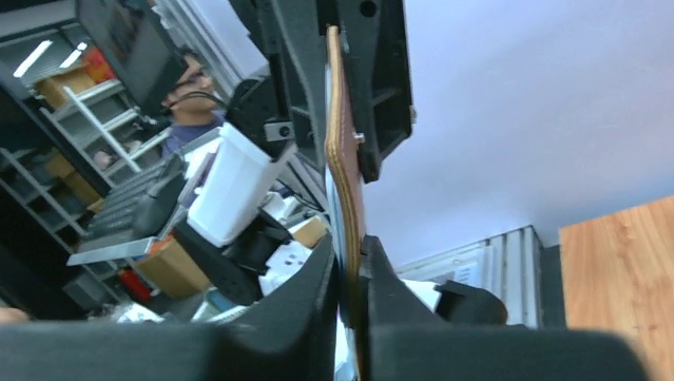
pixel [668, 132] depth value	22.2 in.
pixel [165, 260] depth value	153.2 in.
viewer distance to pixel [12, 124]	161.5 in.
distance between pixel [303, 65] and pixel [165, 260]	157.9 in.
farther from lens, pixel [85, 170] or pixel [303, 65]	Pixel [85, 170].
